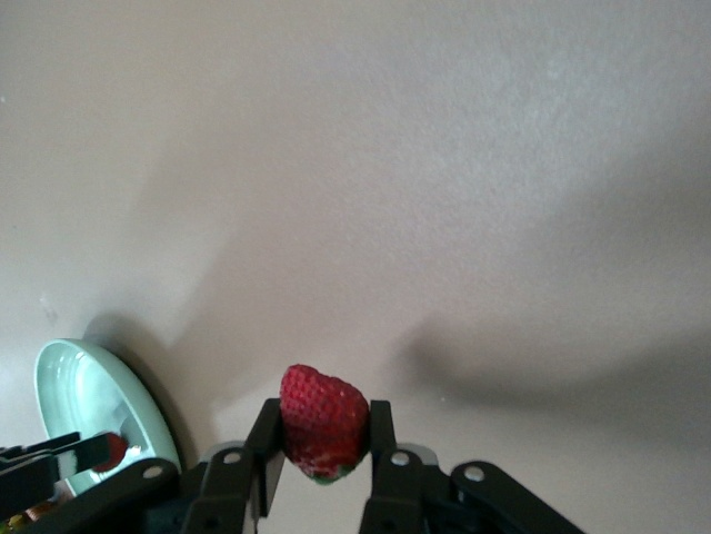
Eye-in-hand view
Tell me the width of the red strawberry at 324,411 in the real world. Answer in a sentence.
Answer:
From the image, the width of the red strawberry at 324,411 is estimated at 2.7 cm.
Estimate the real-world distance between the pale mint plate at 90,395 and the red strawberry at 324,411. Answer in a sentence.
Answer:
The distance of the pale mint plate at 90,395 from the red strawberry at 324,411 is about 35.2 cm.
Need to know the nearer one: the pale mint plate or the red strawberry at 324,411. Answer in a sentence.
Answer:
Looking at the pale mint plate and the red strawberry at 324,411, the camera sits closer to the red strawberry.
